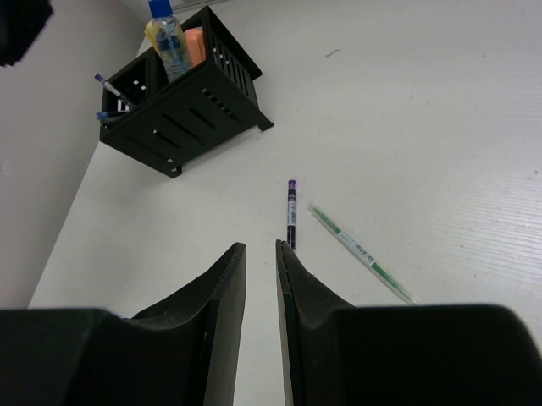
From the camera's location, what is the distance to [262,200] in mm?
426

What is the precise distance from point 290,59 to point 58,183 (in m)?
0.530

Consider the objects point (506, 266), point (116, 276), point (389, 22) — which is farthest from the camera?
point (116, 276)

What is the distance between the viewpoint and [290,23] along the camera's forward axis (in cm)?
50.9

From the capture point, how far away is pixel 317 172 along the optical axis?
1.314ft

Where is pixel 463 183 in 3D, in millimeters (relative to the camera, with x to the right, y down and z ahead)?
(182, -21, 317)

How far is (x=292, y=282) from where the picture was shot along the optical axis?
3.74 inches

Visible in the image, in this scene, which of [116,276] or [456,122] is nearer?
[456,122]

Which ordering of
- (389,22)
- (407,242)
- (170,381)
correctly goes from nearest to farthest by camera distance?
(170,381)
(407,242)
(389,22)

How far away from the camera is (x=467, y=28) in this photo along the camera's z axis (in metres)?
0.366

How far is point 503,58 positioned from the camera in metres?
0.336

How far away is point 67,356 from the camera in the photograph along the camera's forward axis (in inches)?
1.21

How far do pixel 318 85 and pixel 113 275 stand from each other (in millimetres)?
419

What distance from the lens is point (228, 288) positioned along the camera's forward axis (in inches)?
3.63

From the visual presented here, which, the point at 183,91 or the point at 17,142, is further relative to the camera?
the point at 17,142

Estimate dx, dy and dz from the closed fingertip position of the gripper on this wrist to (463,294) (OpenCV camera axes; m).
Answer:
(0.172, 0.059, 0.140)

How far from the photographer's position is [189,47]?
38.2 centimetres

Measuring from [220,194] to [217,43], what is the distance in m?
0.191

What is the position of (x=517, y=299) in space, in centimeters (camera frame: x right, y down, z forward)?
(19.9, 7.7, 27.0)

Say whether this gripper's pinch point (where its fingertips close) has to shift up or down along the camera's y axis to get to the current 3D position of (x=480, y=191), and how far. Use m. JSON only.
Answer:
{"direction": "up", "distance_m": 0.032}

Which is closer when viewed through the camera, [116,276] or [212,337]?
[212,337]

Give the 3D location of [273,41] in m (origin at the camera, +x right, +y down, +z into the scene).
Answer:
(0.001, -0.253, 0.514)

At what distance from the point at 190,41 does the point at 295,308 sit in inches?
14.98

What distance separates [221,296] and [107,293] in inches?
19.96

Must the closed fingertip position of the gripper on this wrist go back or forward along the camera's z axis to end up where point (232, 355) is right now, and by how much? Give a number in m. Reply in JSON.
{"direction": "back", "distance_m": 0.053}

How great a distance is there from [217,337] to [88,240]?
0.603m

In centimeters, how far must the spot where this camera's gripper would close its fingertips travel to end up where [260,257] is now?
25.6
